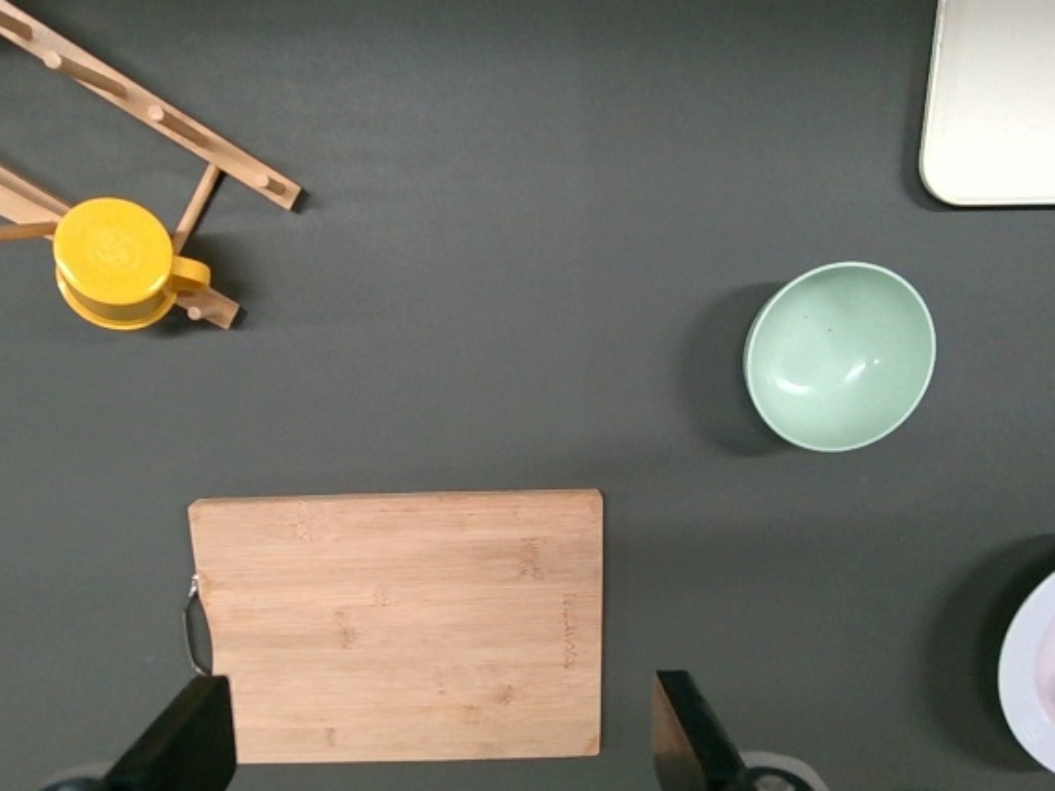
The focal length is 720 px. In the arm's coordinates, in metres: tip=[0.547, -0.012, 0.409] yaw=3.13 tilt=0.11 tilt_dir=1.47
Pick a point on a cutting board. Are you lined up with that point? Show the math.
Cutting board: at (387, 626)
Where the gripper would land: (483, 422)
Offset right in the image ≈ -0.082 m
Offset up in the image ≈ -0.167 m
Image right, in the arm's axes = (cos(yaw), sin(yaw)) = (cos(3.13), sin(3.13)) = (-1.000, 0.012)
Image up, in the arm's axes = (-sin(yaw), cos(yaw)) = (-0.012, -1.000)
Move = offset right × image right + offset up × image up = -0.082 × (-1.000, 0.012) + (-0.167) × (-0.012, -1.000) = (0.084, 0.166) m
Target = tip + move = (0.547, -0.012) + (0.084, 0.166) = (0.631, 0.154) m
Distance to move = √(0.084² + 0.166²) = 0.186 m
Lined up (within 0.02 m)? 0.186 ≥ 0.02, so no
